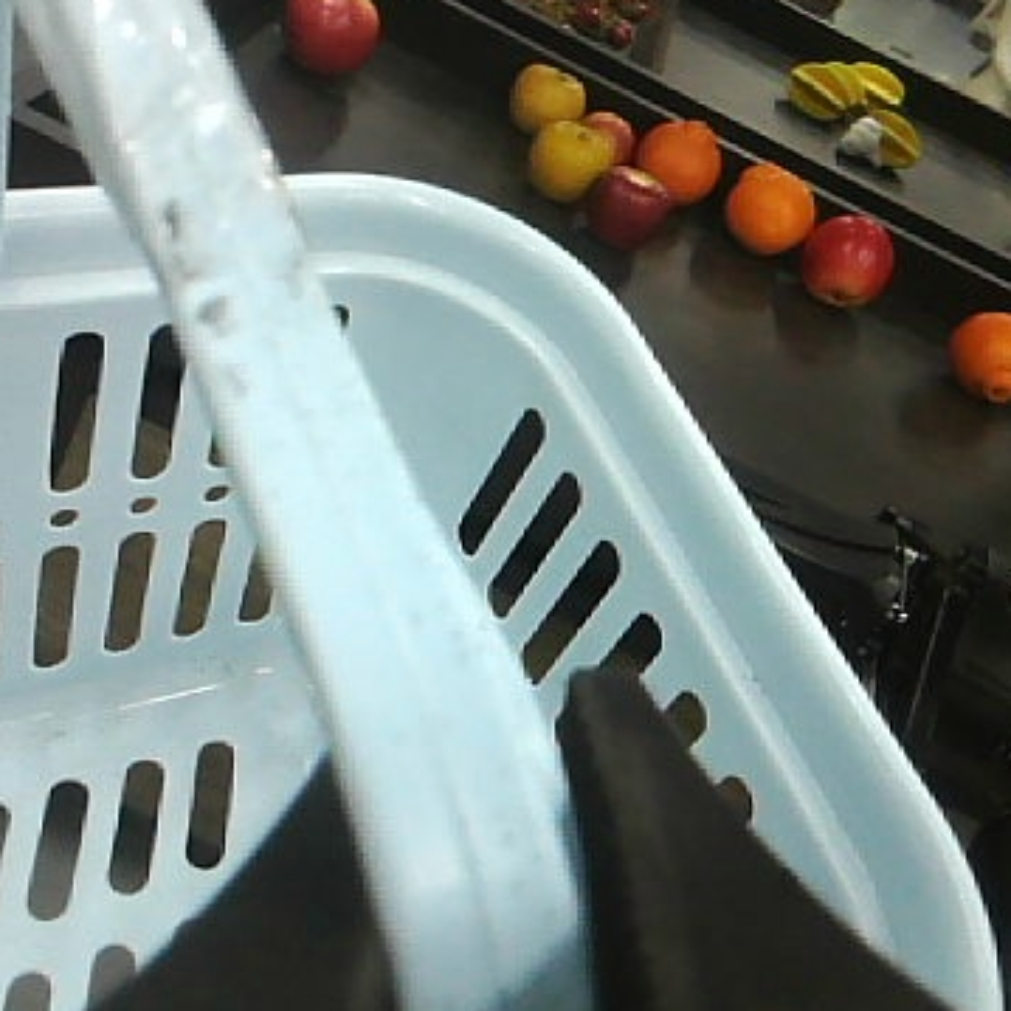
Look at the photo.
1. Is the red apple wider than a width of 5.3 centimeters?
yes
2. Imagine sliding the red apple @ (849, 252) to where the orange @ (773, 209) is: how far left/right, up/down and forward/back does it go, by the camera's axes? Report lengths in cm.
7.3 centimeters to the left, 4.6 centimeters up, 2.1 centimeters forward
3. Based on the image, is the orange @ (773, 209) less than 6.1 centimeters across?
no
